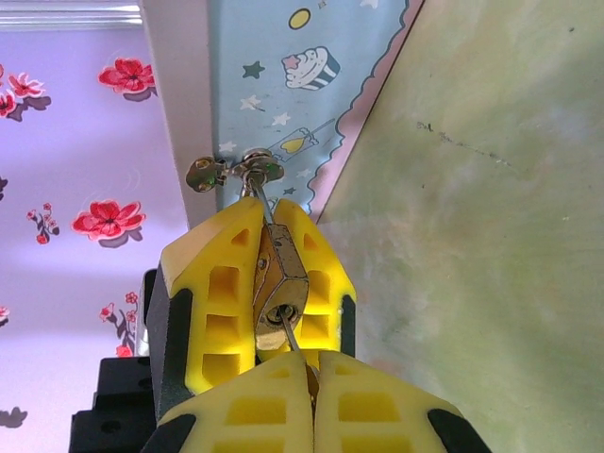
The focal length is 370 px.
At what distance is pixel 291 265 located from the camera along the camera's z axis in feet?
0.335

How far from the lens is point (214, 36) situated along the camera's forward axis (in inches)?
3.63

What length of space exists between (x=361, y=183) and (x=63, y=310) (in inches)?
25.45

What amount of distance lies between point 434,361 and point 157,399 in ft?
0.301

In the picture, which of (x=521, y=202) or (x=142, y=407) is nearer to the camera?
(x=521, y=202)

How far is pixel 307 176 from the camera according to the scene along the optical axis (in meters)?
0.171

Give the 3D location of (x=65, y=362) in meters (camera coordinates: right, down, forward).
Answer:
(-0.398, 0.226, 0.605)

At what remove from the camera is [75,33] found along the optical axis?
67.0 centimetres

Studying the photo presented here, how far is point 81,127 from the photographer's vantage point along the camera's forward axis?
656 millimetres

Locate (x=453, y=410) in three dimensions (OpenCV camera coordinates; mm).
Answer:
(26, 32, 64)

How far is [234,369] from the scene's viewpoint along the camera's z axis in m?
0.105

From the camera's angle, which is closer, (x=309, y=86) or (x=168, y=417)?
(x=168, y=417)

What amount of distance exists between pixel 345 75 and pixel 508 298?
0.082m

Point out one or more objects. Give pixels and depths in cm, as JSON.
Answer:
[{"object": "small silver key", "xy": [291, 332], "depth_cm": 10.4}, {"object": "brass padlock", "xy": [281, 284], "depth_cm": 9.8}]

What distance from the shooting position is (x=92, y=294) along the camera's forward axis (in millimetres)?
627

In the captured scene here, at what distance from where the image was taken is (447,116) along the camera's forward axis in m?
0.102

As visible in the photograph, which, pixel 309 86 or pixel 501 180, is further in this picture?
pixel 309 86

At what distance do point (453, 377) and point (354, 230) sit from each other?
0.256 ft
